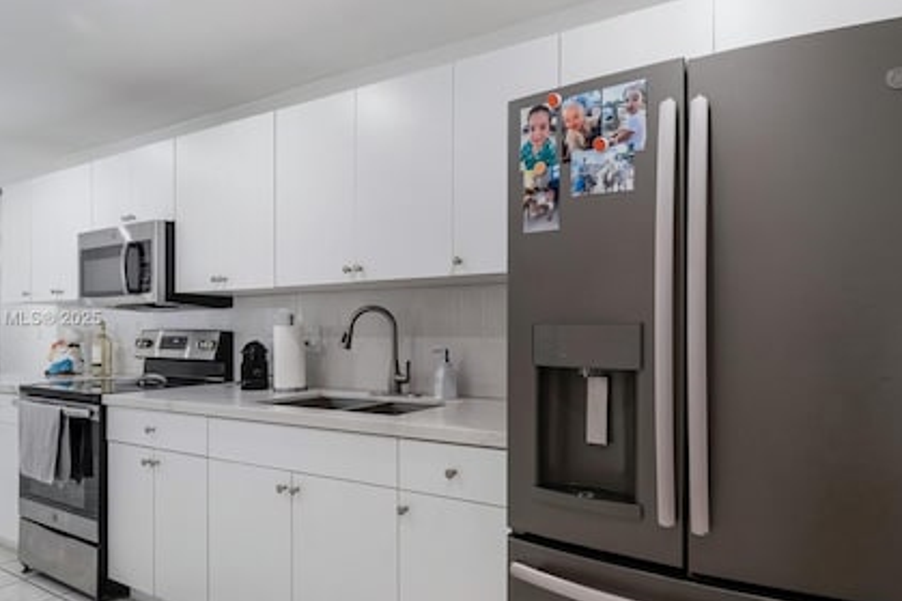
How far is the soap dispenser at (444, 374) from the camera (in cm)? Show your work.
Edge pixels: (445, 347), (445, 400)
True size ≈ 22.1 cm
Apparent size = 400 - 347 = 53 px
Focal length ≈ 550 px
Depth = focal length × true size / apparent size = 550 × 22.1 / 53 = 229.3 cm
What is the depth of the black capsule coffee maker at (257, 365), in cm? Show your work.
Edge pixels: (255, 339), (255, 390)
True size ≈ 24.8 cm
Apparent size = 390 - 339 = 51 px
Depth = focal length × true size / apparent size = 550 × 24.8 / 51 = 267.5 cm
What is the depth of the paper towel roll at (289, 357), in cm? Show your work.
Edge pixels: (288, 323), (289, 391)
True size ≈ 31.7 cm
Apparent size = √((289 - 288)² + (391 - 323)²) = 68 px
Depth = focal length × true size / apparent size = 550 × 31.7 / 68 = 256.4 cm
